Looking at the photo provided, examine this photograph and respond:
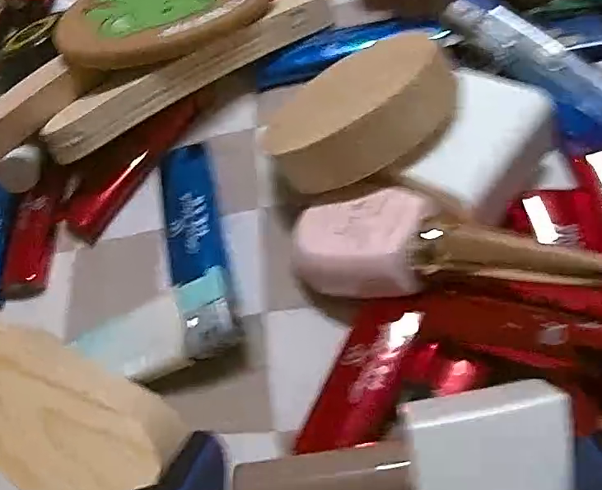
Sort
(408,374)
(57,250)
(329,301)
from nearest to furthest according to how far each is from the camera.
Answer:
(408,374), (329,301), (57,250)

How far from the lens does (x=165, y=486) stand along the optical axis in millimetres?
84

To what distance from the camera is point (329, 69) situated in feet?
0.59

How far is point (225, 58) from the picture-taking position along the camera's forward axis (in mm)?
189

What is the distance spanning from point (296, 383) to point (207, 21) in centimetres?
13.5

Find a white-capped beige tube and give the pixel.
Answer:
(426, 471)

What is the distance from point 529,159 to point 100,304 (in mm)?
154

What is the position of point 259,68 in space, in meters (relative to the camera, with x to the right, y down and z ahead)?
(-0.020, -0.075, 0.207)

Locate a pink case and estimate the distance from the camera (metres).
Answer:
(357, 241), 0.137 metres

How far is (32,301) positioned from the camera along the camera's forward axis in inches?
7.13

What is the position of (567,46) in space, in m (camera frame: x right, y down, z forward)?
(0.093, -0.076, 0.156)

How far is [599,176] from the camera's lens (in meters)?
0.14

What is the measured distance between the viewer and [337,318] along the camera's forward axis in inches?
6.05

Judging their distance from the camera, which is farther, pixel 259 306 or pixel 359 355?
pixel 259 306

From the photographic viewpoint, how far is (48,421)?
0.409 feet

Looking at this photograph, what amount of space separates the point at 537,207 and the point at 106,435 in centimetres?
13.8

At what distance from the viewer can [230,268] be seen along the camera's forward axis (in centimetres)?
16.6

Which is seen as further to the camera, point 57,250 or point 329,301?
point 57,250

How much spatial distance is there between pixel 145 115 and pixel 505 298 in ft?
0.47
